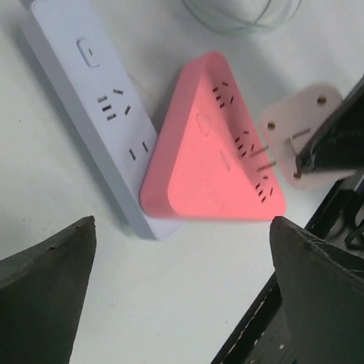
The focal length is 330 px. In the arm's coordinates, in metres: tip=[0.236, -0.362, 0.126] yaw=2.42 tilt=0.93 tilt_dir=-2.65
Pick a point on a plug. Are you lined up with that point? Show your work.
Plug: pixel (310, 133)
Spot straight below the gripper: (130, 207)
Error right in the picture ≈ 0.105 m
Error up in the picture ≈ 0.051 m
Picture right, in the arm's axes = (cos(yaw), sin(yaw)) = (cos(2.42), sin(2.42)) = (-0.751, 0.661)
Picture up, in the arm's axes = (-sin(yaw), cos(yaw)) = (-0.661, -0.751)
Move = error right · picture right + error up · picture up = 0.105 · (-0.751, 0.661) + 0.051 · (-0.661, -0.751) = (-0.113, 0.031) m
Goal = tip + move = (0.236, -0.362) + (-0.113, 0.031) = (0.123, -0.331) m
Distance to move = √((-0.113)² + 0.031²) = 0.117 m
Lined up (within 0.02 m)? 0.117 ≥ 0.02, so no
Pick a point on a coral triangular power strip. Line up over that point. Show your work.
Coral triangular power strip: pixel (212, 151)
Spot straight below the gripper: (130, 207)
Error right in the picture ≈ 0.055 m
Error up in the picture ≈ 0.039 m
Picture right, in the arm's axes = (cos(yaw), sin(yaw)) = (cos(2.42), sin(2.42)) = (-0.751, 0.661)
Picture up, in the arm's axes = (-sin(yaw), cos(yaw)) = (-0.661, -0.751)
Move = error right · picture right + error up · picture up = 0.055 · (-0.751, 0.661) + 0.039 · (-0.661, -0.751) = (-0.067, 0.007) m
Goal = tip + move = (0.236, -0.362) + (-0.067, 0.007) = (0.169, -0.355) m
Distance to move = √((-0.067)² + 0.007²) = 0.067 m
Lined up already (within 0.02 m)? 0.067 ≥ 0.02, so no
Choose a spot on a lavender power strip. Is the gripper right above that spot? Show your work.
Lavender power strip: pixel (98, 99)
Spot straight below the gripper: (130, 207)
Error right in the picture ≈ -0.023 m
Error up in the picture ≈ 0.073 m
Picture right, in the arm's axes = (cos(yaw), sin(yaw)) = (cos(2.42), sin(2.42)) = (-0.751, 0.661)
Picture up, in the arm's axes = (-sin(yaw), cos(yaw)) = (-0.661, -0.751)
Move = error right · picture right + error up · picture up = -0.023 · (-0.751, 0.661) + 0.073 · (-0.661, -0.751) = (-0.031, -0.070) m
Goal = tip + move = (0.236, -0.362) + (-0.031, -0.070) = (0.205, -0.432) m
Distance to move = √((-0.031)² + (-0.070)²) = 0.077 m
Lined up (within 0.02 m)? 0.077 ≥ 0.02, so no
